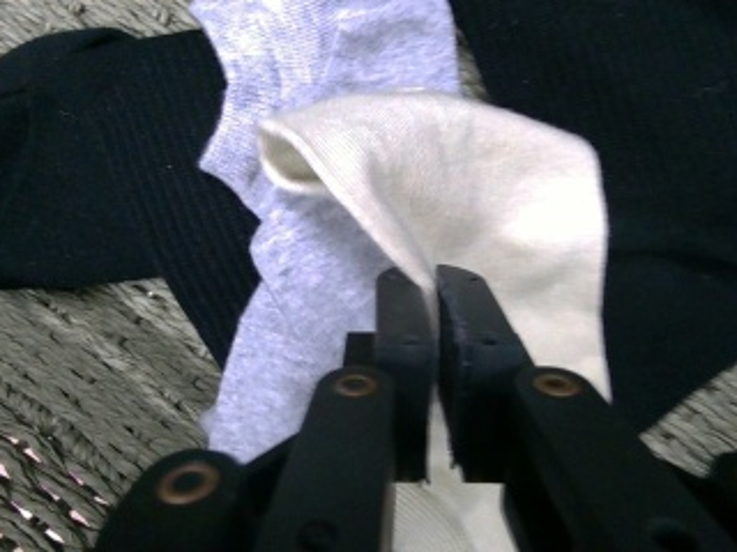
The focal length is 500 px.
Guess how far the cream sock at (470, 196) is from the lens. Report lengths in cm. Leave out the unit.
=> 9.7
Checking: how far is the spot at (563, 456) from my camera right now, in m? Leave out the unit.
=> 0.057
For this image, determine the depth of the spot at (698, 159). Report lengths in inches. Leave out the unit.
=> 5.2
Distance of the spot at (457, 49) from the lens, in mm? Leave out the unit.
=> 141
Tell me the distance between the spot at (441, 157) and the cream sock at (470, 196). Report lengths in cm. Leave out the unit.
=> 1.1
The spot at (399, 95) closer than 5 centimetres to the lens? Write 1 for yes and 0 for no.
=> 0
